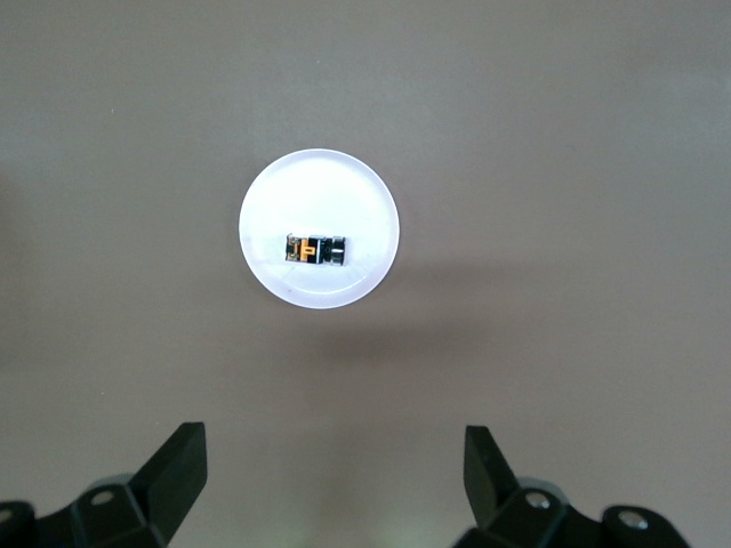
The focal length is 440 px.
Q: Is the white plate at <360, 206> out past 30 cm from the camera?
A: Yes
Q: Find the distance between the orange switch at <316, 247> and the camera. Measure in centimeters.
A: 51.3
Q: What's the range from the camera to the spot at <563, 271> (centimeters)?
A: 54.3
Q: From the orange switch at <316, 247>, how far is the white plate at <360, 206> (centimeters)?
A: 7.1
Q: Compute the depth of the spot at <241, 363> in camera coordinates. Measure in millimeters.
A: 560
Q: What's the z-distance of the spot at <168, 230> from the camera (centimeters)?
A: 53.0
